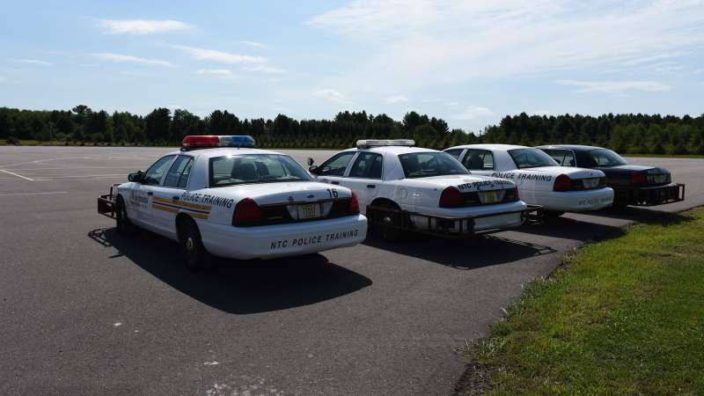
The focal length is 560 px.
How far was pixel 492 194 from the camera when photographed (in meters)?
7.83

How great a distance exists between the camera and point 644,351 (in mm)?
3977

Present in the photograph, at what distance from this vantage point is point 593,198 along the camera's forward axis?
9.63 meters

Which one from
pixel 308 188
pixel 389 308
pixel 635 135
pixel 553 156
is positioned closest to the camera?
pixel 389 308

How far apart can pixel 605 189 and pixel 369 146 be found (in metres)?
4.34

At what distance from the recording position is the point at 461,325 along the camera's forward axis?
4.76 m

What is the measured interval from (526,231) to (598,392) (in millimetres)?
6173

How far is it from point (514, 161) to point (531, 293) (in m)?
5.00

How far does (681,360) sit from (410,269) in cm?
333

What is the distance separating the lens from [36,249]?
7.78 meters

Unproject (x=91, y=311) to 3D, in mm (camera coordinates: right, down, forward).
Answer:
(-2382, 1040, 5109)

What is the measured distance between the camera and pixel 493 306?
17.2ft

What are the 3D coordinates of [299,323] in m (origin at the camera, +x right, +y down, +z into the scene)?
(-0.45, 1.08, 4.83)

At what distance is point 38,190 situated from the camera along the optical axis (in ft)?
51.9

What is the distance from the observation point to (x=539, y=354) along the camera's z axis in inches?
157

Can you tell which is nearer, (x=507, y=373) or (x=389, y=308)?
(x=507, y=373)

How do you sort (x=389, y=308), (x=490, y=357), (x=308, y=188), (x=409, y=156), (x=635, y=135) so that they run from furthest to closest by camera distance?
(x=635, y=135) > (x=409, y=156) > (x=308, y=188) > (x=389, y=308) > (x=490, y=357)

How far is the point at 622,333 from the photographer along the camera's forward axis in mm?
4348

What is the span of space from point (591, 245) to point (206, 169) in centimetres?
540

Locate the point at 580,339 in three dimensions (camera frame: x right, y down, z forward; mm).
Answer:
(1731, 1071, 4242)

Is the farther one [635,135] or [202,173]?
[635,135]

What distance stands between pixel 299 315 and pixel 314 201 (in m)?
1.54

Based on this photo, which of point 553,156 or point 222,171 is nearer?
point 222,171
